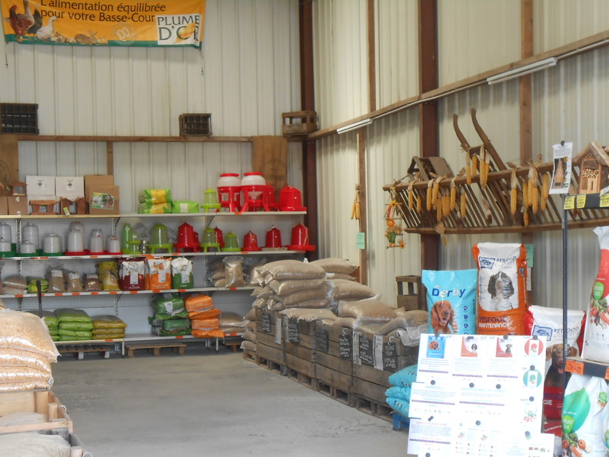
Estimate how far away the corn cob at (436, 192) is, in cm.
1035.0
